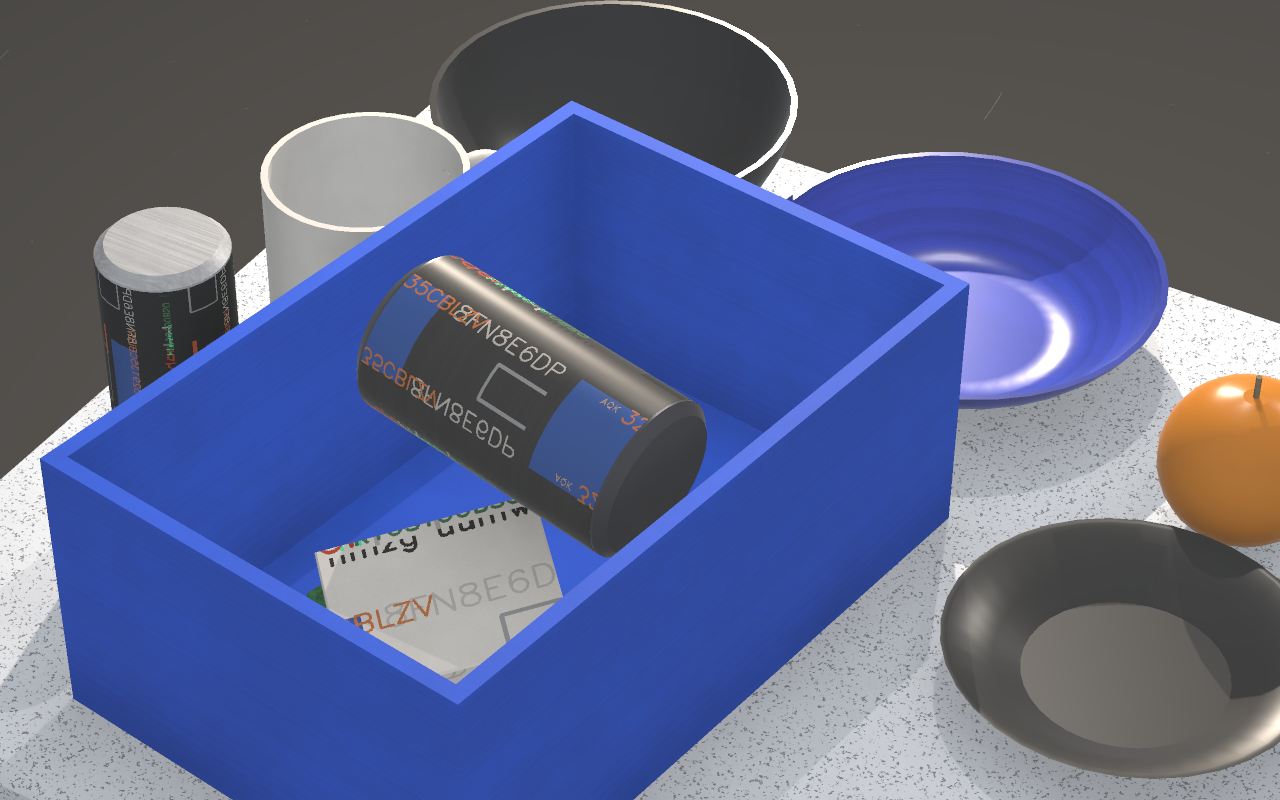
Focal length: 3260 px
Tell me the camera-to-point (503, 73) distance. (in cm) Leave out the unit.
152

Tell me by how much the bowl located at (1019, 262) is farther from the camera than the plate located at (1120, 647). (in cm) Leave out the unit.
19

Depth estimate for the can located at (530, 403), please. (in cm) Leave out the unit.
118

